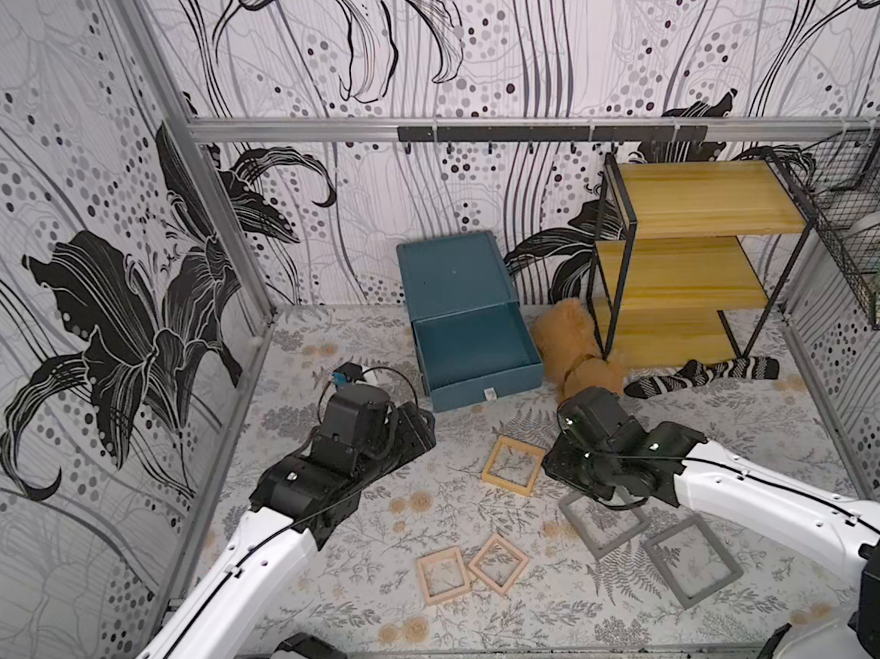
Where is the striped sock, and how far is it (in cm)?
(691, 372), 109.9 cm
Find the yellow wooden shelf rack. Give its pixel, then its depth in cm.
(691, 261), 108.5 cm
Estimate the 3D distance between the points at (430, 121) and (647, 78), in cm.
36.3
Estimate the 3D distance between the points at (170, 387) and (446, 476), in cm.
49.0
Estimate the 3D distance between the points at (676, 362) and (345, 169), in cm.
74.4
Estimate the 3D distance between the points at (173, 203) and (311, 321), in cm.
36.2
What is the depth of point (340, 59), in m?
0.868
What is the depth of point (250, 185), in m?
1.037
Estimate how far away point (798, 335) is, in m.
1.248
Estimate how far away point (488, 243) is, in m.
1.033
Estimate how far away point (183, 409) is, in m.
0.973
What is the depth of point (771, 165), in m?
0.969
